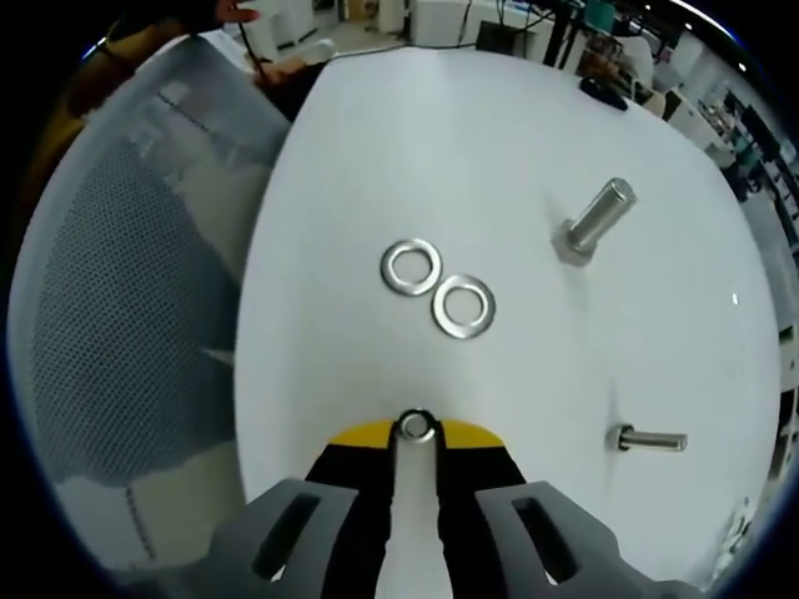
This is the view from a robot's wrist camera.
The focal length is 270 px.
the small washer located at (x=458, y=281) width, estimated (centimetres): 3.4
